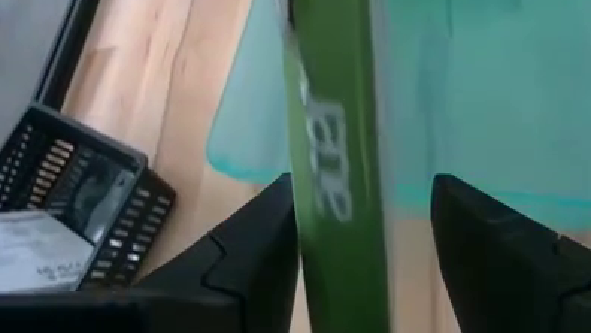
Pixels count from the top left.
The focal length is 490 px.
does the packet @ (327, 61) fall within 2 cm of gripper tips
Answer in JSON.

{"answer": false}

